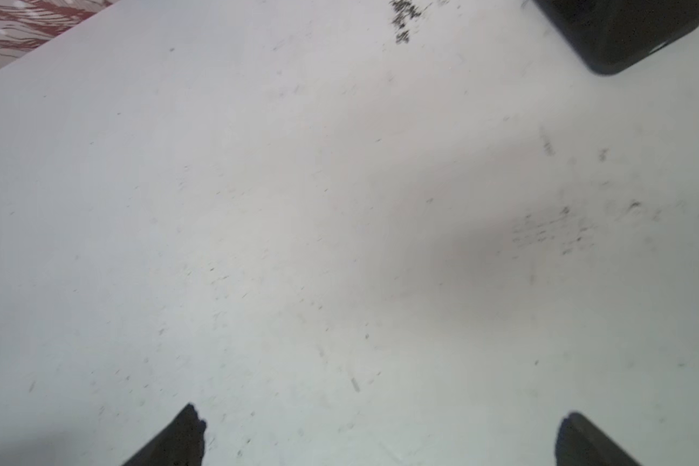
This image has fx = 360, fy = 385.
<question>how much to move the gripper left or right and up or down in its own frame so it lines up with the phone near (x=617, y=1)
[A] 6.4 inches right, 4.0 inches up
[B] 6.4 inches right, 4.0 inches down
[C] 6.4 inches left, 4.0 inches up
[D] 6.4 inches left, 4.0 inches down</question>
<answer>A</answer>
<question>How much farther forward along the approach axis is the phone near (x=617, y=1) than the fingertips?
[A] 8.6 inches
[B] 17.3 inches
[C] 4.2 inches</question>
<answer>A</answer>
